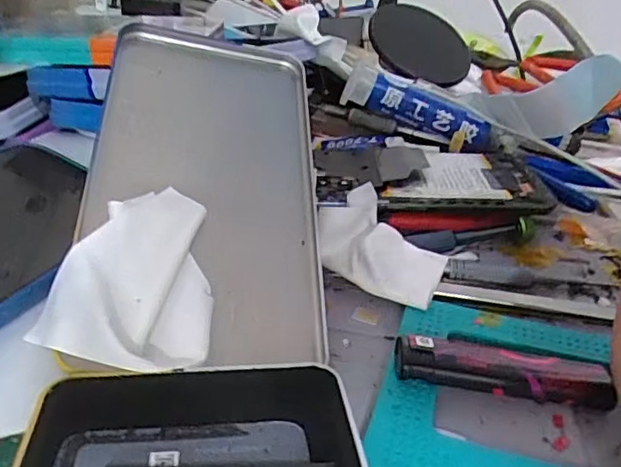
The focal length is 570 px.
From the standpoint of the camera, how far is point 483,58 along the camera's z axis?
0.559m

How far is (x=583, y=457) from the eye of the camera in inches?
7.63

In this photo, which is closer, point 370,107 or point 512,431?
point 512,431

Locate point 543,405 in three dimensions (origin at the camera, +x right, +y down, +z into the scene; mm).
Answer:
(87, 64, 211)

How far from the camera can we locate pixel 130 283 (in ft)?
0.698

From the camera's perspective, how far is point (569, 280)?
11.20 inches

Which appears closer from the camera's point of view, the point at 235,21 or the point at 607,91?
the point at 607,91

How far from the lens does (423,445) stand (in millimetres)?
188

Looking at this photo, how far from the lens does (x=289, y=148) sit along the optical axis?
0.979 ft

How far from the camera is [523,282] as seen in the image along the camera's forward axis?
0.912ft

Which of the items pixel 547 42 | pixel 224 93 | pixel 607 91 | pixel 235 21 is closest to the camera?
pixel 224 93

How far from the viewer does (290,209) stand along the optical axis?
0.915 feet

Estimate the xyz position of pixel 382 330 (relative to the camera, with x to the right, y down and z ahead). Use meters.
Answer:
(0.031, 0.042, 0.247)

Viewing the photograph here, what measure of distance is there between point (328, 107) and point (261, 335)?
0.233m

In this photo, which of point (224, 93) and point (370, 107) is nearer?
point (224, 93)

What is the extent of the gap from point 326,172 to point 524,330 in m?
0.141

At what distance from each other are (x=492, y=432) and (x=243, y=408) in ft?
0.292

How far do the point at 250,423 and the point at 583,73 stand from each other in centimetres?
30.0

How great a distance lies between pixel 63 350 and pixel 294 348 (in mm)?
82

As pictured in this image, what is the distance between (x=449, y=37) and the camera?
0.575 m

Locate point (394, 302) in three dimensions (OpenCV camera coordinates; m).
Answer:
(0.038, 0.031, 0.257)

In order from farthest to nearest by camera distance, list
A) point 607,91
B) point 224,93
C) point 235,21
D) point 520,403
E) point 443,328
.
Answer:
point 235,21, point 607,91, point 224,93, point 443,328, point 520,403

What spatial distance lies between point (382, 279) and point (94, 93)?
0.589 ft
